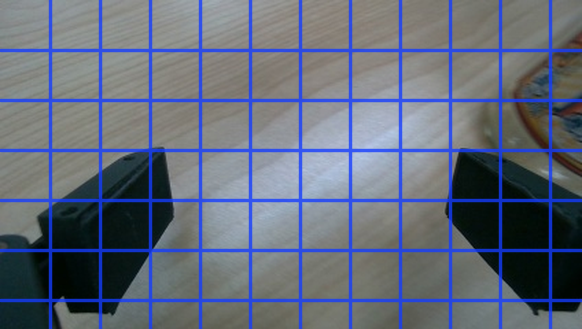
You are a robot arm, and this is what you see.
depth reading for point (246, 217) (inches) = 4
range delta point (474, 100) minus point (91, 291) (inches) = 3
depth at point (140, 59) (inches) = 5
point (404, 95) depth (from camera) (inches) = 6
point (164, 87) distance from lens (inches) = 5
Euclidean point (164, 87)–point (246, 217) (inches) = 3
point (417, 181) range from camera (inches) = 5
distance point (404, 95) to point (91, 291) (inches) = 5
